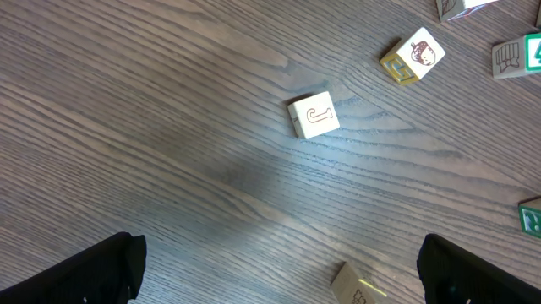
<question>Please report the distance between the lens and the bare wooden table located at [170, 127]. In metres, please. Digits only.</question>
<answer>0.232</answer>
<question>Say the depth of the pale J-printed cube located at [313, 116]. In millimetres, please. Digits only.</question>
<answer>213</answer>
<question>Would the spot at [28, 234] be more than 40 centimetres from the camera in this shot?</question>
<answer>no</answer>
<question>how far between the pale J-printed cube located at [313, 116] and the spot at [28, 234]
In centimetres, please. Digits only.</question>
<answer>25.5</answer>
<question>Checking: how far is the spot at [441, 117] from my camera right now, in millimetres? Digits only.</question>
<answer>255</answer>
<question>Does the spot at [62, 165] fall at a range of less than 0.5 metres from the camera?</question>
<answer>yes</answer>
